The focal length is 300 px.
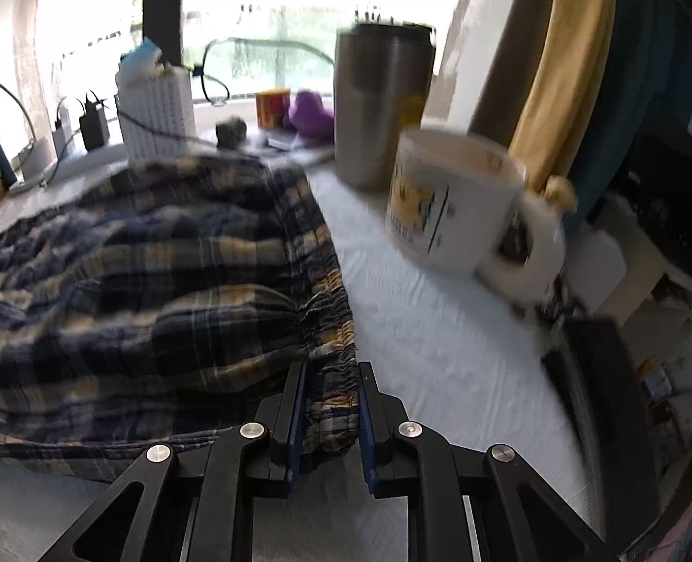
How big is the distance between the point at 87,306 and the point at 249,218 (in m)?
0.11

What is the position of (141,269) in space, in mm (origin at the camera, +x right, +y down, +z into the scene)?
(-108, -7, 134)

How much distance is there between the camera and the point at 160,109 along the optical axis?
28.6 centimetres

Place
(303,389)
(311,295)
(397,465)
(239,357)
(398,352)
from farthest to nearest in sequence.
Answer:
1. (398,352)
2. (311,295)
3. (239,357)
4. (303,389)
5. (397,465)

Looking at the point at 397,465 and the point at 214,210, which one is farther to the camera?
the point at 214,210

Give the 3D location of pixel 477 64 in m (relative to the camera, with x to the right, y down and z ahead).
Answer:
(0.787, -1.271, 1.318)

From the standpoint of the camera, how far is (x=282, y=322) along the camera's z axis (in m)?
0.13

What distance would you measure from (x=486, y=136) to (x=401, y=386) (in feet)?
1.69

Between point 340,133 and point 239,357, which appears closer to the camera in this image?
point 239,357

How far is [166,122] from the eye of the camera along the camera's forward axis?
0.993 ft

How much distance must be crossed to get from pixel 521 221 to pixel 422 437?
15.8cm

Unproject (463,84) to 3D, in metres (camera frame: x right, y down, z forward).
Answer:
(0.761, -1.254, 1.537)

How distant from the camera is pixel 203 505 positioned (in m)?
0.04

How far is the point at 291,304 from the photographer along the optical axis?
0.14 meters

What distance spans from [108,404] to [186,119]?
0.38m

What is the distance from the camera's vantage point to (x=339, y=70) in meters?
0.21

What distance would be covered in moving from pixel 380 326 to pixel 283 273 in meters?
0.06

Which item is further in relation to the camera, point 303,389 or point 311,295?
point 311,295

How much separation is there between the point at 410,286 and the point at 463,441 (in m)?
0.10

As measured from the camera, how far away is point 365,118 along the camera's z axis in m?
0.23

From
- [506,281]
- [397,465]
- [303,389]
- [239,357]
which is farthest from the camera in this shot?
[506,281]

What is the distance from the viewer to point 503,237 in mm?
194

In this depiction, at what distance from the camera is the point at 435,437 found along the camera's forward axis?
0.07 meters
